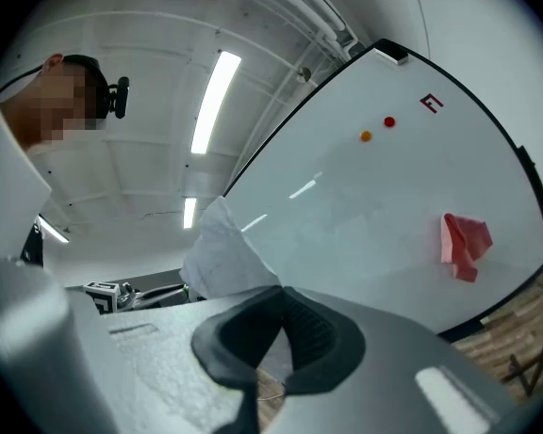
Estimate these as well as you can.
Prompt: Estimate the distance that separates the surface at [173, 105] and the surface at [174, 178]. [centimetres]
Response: The distance is about 158.6 centimetres.

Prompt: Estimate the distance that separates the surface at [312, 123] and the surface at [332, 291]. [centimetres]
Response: The distance is about 57.8 centimetres.

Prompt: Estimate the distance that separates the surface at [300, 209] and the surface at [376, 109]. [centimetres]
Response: The distance is about 40.5 centimetres.

